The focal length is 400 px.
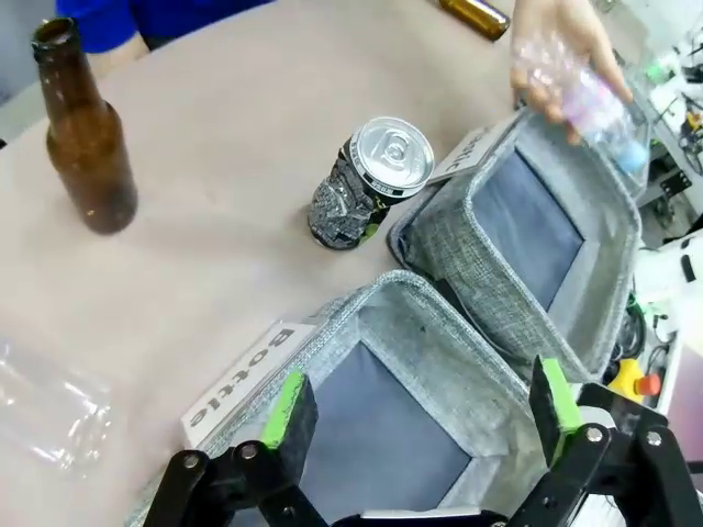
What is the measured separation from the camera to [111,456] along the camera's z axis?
0.781 ft

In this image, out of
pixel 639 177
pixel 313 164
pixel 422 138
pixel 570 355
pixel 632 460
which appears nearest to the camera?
pixel 632 460

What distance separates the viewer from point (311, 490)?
0.921 ft

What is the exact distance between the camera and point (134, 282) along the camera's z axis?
0.935 feet

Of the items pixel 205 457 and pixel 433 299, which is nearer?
pixel 205 457

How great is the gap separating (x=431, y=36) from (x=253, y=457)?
59.8 cm

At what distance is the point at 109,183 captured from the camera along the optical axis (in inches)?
8.77

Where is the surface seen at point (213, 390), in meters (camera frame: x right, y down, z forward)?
(-0.103, 0.090, 0.275)

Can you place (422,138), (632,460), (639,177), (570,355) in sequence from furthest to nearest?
(639,177) > (570,355) > (422,138) > (632,460)

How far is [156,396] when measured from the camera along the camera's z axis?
0.873ft

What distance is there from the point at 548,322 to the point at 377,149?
190 mm

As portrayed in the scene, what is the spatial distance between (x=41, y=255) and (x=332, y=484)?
1.000ft

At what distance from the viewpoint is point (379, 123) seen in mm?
249

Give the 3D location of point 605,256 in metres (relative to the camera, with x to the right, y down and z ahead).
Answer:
(0.337, -0.017, 0.457)

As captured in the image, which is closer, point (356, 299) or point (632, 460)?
point (632, 460)

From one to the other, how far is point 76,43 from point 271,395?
211 mm

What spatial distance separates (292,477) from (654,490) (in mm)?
98

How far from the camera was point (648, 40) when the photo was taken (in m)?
1.586

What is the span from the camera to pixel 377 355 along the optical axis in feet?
1.080

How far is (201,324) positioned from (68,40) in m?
0.225

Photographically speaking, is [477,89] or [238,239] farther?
[477,89]

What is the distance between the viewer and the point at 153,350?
27.6cm

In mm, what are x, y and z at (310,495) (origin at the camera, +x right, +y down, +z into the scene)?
(-33, 179, 279)
